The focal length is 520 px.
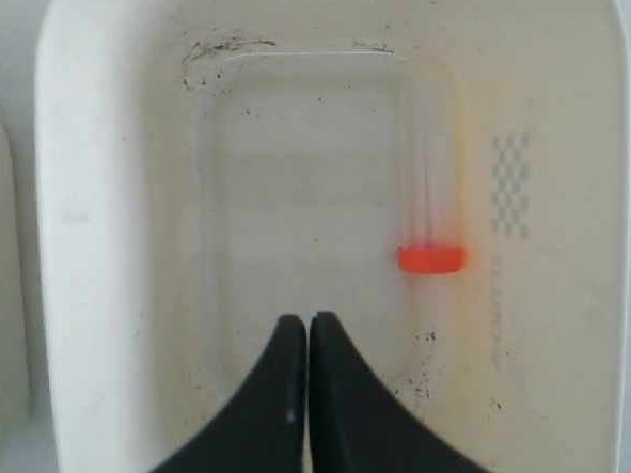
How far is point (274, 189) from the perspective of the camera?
29.7 centimetres

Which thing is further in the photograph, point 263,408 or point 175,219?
point 175,219

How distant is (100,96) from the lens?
18.9cm

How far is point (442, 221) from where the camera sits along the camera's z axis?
29.5 cm

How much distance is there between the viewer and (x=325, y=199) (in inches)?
11.79

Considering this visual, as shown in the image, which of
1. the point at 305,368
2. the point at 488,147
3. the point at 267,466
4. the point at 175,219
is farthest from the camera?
the point at 175,219

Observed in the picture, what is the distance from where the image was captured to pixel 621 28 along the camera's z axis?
15.7 cm

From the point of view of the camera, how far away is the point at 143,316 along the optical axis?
0.241 metres

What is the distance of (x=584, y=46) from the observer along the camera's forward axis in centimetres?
17.2

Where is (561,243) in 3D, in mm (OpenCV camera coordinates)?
(90, 3, 196)

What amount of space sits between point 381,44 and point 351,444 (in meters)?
0.251

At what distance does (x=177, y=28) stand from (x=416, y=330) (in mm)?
208

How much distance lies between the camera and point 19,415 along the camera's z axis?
29.3 centimetres

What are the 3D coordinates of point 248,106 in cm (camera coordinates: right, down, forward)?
(-3.7, -7.2, 29.0)

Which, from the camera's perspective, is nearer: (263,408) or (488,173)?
(263,408)

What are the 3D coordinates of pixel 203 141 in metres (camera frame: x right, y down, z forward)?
(-0.063, -0.053, 0.291)

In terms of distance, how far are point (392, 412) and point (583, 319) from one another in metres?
0.135

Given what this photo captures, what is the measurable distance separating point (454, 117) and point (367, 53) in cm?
5.9

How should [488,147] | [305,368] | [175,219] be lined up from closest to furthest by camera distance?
[305,368] → [488,147] → [175,219]

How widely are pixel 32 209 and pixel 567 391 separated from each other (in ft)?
0.902

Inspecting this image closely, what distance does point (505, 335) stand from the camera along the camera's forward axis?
0.799ft

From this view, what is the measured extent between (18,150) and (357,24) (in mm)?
194
